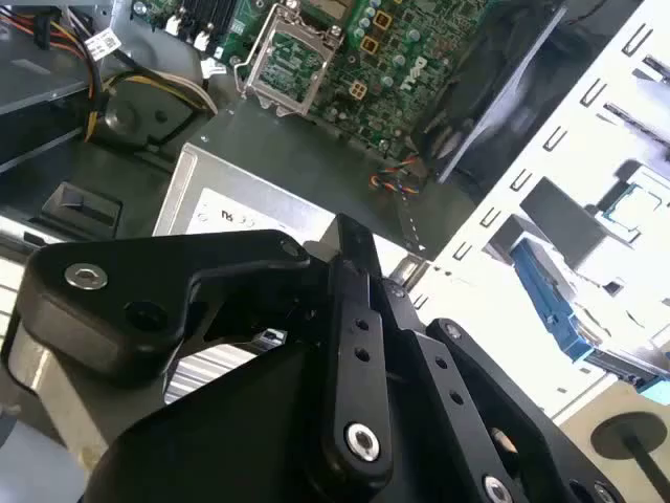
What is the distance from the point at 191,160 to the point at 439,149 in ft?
0.431

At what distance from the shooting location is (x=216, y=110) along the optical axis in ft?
1.055

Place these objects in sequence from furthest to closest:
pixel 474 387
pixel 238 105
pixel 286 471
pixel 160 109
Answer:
pixel 160 109
pixel 238 105
pixel 474 387
pixel 286 471

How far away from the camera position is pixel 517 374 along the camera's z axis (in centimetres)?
50.4

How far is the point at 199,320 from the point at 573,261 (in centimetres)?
24.3

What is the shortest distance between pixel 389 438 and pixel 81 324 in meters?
0.052

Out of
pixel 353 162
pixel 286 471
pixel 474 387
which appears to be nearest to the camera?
pixel 286 471

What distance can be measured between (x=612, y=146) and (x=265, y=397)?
0.388m

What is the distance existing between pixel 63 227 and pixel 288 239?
0.561 ft

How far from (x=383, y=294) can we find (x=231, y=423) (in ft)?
0.209

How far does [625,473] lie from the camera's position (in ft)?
7.068

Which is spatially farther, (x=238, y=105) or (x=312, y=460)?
(x=238, y=105)

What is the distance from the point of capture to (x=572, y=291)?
32.2 cm

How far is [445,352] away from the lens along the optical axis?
9.7 centimetres

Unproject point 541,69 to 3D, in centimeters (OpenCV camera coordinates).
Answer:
(9.3, -8.2, 18.5)

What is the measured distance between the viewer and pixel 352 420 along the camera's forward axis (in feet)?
0.213

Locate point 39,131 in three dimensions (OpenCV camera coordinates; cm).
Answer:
(-18.2, -7.4, 25.3)

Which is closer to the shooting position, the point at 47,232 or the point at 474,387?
the point at 474,387

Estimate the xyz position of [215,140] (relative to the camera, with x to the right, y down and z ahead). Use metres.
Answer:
(-0.062, -0.058, 0.216)

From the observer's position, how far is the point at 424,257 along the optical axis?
228mm

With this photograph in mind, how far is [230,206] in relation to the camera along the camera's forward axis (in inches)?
8.54

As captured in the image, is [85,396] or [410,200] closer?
[85,396]

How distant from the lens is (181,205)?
0.711 ft
